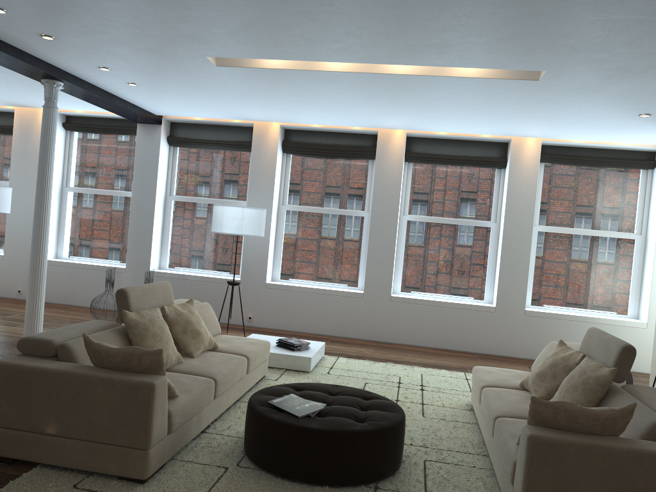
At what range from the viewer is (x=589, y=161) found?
7865 mm

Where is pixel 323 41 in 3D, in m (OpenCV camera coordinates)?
(-0.04, -1.62, 4.52)

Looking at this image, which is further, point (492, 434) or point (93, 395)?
point (492, 434)

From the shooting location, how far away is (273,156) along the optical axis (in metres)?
8.34

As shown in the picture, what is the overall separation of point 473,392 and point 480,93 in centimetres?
288

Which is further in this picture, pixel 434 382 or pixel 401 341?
pixel 401 341

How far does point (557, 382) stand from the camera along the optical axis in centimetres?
413

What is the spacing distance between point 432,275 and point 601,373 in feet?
15.7

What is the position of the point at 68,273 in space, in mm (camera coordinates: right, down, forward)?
(-4054, 435, 8865)

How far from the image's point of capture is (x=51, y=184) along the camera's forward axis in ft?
20.9

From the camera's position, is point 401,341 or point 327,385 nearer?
point 327,385

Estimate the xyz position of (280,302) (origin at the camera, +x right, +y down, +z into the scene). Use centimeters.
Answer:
(-70, 82, 834)

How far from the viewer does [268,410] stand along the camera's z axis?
3512mm

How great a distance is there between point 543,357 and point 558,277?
3.38 metres

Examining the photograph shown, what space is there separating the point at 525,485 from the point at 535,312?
5.33 meters

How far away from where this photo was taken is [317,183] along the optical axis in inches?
339

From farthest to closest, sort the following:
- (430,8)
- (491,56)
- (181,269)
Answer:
(181,269) → (491,56) → (430,8)

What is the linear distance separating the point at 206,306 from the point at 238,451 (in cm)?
212

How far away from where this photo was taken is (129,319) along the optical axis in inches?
156

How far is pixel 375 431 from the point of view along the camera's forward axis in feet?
11.0

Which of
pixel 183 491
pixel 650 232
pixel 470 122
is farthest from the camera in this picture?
pixel 650 232

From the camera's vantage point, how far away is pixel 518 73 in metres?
5.06

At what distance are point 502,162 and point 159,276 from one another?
5331 mm
